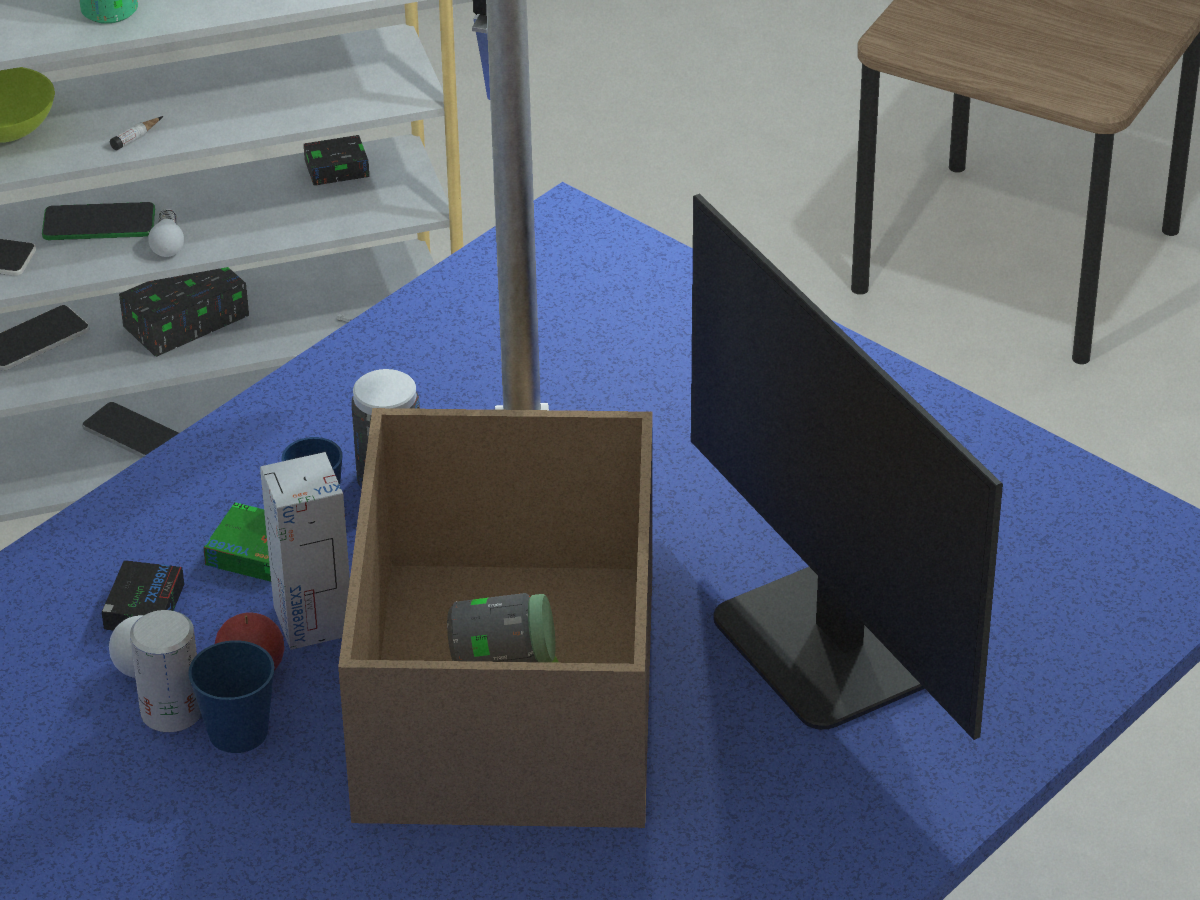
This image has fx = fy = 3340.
**Question:** quick q: the box at column 306, row 548 under 5 ft from the cam? Return a boolean.
**Answer:** false

**Question:** Camera-to-cup at column 234, row 693 range? Answer in feet.
**Answer:** 11.6 ft

**Question:** does the monitor at column 838, row 500 sit further than 6 ft away from the lens
Return a boolean.
**Answer:** true

**Question:** How far are the can at column 165, row 670 and the box at column 306, row 548 from each other? Answer in feet.
**Answer:** 0.7 ft

**Question:** How far does the can at column 165, row 670 lie from the point of view of this shot? Answer in feet.
**Answer:** 11.3 ft

